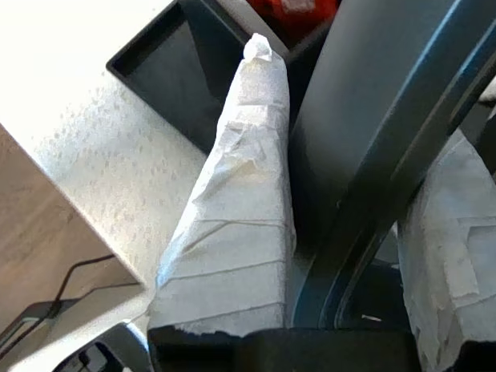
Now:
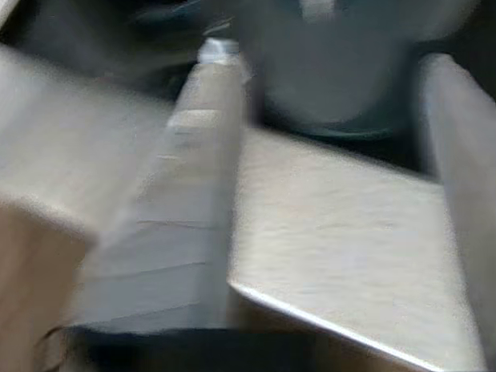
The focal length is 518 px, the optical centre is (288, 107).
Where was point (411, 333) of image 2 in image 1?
out of view
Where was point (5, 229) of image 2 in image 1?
hidden
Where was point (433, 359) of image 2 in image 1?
out of view
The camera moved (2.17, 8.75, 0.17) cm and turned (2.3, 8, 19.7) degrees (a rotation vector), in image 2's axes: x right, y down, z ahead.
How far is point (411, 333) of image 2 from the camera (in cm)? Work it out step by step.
In image 1: out of view, so can't triangulate
Depth ~ 27.4 cm
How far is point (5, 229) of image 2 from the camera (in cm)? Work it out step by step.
In image 1: hidden, so can't triangulate
Depth ~ 110.0 cm
